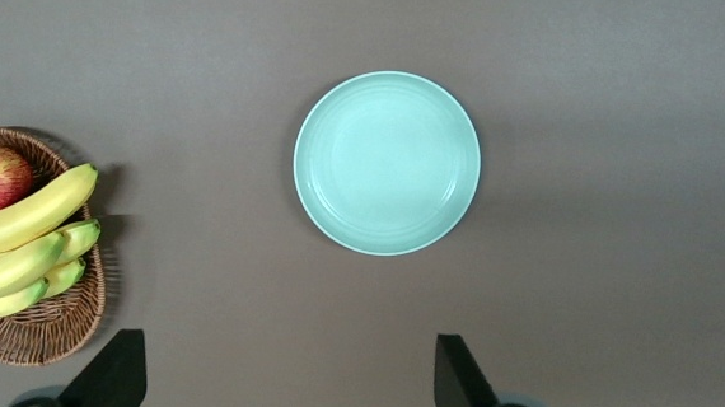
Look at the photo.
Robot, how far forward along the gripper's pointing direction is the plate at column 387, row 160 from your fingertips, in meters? 0.388 m
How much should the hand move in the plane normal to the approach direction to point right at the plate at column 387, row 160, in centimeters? 8.2 cm to the right, 4.5 cm up
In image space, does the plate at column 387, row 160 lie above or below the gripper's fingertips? above
